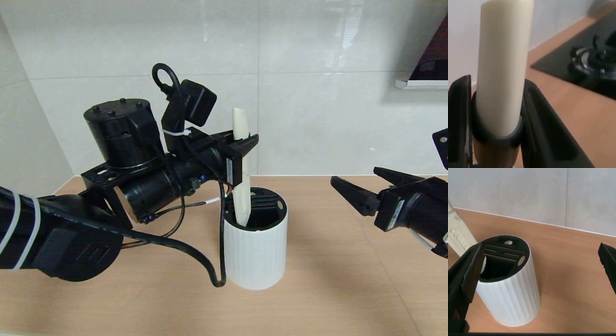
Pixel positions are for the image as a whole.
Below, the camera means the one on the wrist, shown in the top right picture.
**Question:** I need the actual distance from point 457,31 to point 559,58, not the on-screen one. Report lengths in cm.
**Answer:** About 35.2 centimetres

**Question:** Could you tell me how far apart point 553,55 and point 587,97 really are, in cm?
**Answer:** About 23.3 centimetres

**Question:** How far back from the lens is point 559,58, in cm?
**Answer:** About 86.9 centimetres

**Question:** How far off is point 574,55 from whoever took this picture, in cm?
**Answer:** About 87.1 centimetres

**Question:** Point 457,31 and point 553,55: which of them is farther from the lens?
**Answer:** Point 553,55

